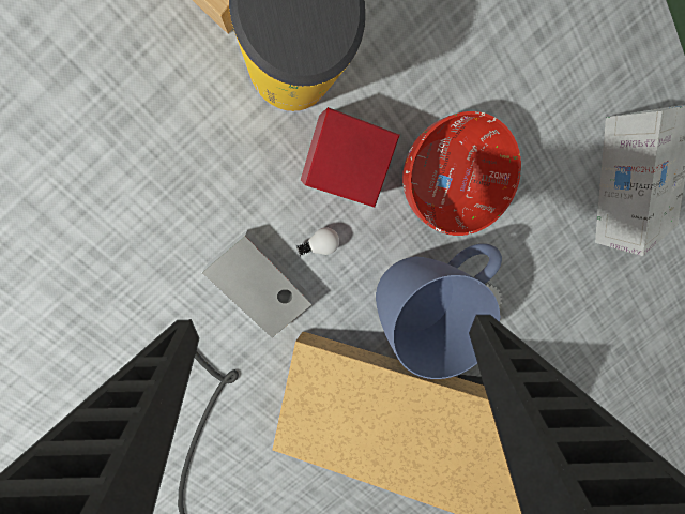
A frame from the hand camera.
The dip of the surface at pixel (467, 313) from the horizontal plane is 84 deg.
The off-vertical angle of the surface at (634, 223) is 0 deg.
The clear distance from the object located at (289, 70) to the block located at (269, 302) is 10.5cm.
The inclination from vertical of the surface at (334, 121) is 90 deg.
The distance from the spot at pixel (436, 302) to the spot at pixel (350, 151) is 18.5cm.
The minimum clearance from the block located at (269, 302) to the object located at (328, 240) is 2.0cm.
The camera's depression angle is 70 deg.
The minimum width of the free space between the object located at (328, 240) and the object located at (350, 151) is 3.2cm.
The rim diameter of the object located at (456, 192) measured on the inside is 9.4cm.
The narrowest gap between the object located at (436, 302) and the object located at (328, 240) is 5.5cm.
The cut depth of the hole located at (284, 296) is 1.9cm.
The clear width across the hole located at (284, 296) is 1.4cm.
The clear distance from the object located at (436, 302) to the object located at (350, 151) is 6.7cm.
